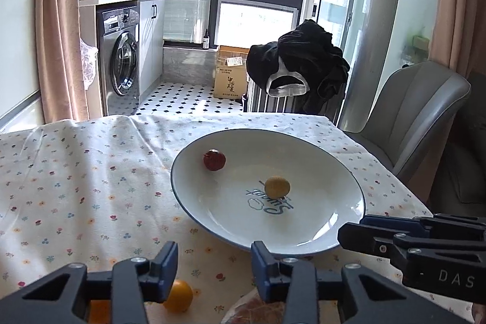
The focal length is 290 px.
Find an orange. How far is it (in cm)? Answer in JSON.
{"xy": [179, 295], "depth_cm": 19.9}
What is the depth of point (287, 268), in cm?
10.3
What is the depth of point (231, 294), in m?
0.222
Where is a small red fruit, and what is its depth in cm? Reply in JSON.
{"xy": [214, 160], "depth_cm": 32.4}
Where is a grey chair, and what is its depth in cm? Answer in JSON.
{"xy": [412, 107], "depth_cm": 91.2}
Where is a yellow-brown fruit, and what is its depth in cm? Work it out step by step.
Position in the image: (277, 186)
Edges: (264, 188), (290, 188)
Span in pixels = 290 - 264 = 26 px
Physical span ≈ 2.8 cm
Depth = focal length × physical span / span in pixels = 290 × 2.8 / 26 = 31.2 cm
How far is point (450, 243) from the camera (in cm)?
11.7
